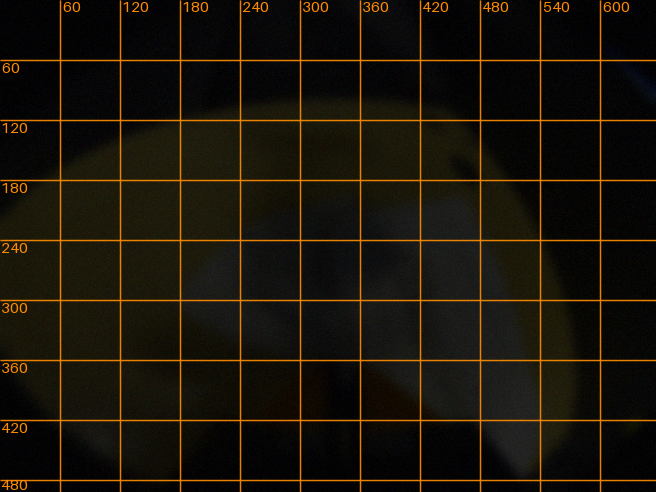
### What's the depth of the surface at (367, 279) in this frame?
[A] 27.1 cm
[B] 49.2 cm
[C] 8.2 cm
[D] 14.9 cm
D

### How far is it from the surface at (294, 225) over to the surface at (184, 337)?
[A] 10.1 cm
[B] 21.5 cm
A

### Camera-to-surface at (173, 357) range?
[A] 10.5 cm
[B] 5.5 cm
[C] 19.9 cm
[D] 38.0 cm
A

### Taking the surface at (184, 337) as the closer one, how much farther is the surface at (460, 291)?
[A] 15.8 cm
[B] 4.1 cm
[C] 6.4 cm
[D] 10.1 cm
C

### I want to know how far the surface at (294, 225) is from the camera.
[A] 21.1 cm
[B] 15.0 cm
B

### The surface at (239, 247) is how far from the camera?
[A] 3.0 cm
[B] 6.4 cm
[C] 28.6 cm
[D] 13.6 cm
D

